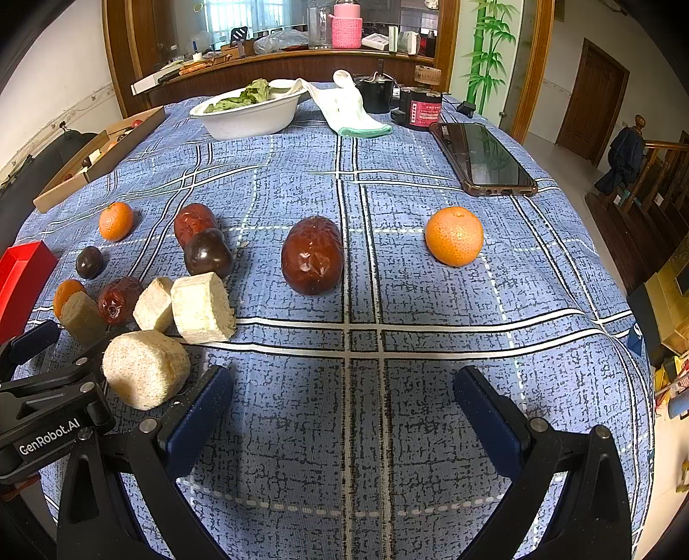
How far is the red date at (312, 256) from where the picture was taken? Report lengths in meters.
0.122
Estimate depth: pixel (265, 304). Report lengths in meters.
0.135
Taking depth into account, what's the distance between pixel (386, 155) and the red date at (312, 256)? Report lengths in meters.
0.173
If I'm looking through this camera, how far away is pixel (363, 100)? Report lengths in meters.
0.307
